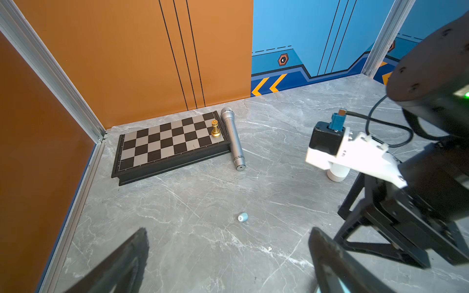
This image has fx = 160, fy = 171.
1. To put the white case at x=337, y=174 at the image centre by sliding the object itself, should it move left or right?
left
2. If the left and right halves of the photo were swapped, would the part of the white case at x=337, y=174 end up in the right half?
no
